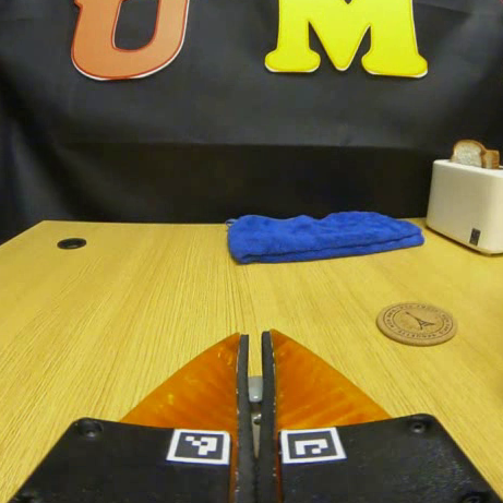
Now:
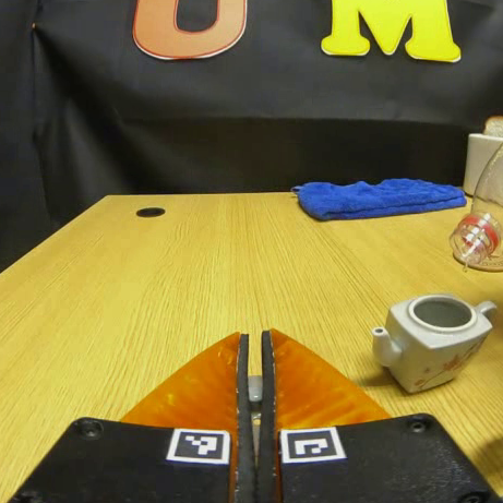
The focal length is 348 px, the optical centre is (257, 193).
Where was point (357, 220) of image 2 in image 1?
[280, 264]
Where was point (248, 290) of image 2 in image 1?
[113, 349]
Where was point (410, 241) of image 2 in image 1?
[333, 294]
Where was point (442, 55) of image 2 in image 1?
[405, 69]
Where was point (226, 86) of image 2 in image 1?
[162, 108]
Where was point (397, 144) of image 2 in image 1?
[349, 171]
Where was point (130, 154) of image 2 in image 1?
[69, 178]
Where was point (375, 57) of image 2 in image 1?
[327, 73]
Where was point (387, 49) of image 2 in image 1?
[341, 64]
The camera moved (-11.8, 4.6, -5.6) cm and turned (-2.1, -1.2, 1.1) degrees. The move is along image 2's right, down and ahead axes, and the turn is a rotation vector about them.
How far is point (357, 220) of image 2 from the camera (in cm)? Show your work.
Match in image 1: (280, 264)
Lens distortion: too large to triangulate
Estimated depth ≈ 56.9 cm
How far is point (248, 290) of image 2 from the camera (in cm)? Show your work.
Match in image 1: (113, 349)
Lens distortion: too large to triangulate
Estimated depth ≈ 34.5 cm
